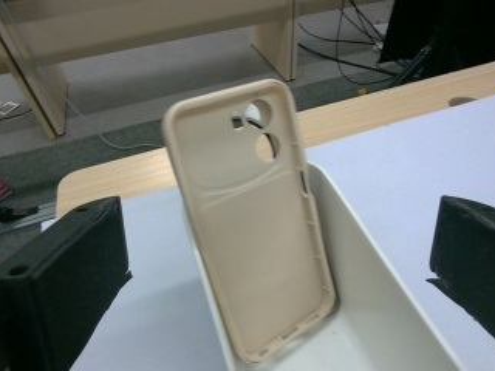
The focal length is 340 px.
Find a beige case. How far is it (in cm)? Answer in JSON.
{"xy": [232, 138], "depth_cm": 19.6}
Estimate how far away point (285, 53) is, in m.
1.717
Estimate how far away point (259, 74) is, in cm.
188.1
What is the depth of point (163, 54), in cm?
214.5
